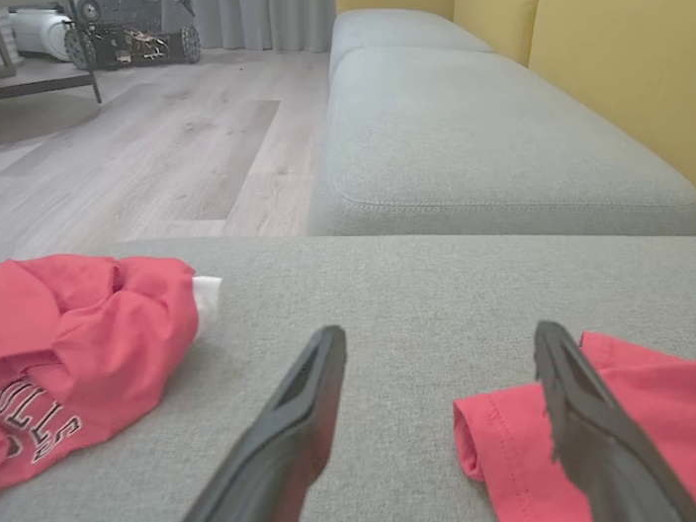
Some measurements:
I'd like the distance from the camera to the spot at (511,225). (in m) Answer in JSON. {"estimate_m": 0.596}
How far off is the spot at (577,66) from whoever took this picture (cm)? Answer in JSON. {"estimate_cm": 113.8}
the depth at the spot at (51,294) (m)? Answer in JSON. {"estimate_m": 0.331}
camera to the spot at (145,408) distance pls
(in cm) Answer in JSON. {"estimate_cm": 27.4}
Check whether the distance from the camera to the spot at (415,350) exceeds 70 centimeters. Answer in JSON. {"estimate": false}
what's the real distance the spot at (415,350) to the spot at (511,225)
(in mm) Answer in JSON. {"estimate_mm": 357}
